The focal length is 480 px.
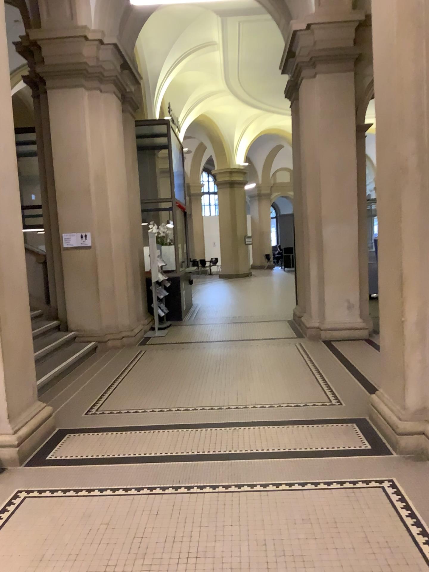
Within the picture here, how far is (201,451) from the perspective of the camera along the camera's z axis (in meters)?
3.56

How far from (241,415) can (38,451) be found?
5.53 ft

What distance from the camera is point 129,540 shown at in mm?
2506

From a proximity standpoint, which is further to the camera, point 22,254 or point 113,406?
point 113,406

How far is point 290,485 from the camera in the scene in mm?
3000

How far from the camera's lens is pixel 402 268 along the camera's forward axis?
3.38m

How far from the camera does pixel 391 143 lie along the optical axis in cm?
333

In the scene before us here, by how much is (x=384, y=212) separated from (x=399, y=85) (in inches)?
34.0

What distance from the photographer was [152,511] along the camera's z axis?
277 centimetres

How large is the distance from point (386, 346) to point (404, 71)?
6.43 ft

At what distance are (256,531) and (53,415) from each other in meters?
2.44

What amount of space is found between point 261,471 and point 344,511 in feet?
2.19

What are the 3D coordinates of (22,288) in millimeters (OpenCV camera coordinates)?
(-1563, 32, 3850)

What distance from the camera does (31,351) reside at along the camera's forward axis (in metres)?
3.98

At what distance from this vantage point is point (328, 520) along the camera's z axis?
8.52 ft

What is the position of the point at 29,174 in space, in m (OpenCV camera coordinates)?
(-1.61, -0.95, 4.11)

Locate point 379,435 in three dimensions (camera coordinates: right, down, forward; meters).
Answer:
(1.26, 1.16, 3.63)

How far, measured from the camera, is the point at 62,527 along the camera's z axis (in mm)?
2650

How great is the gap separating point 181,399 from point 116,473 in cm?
142
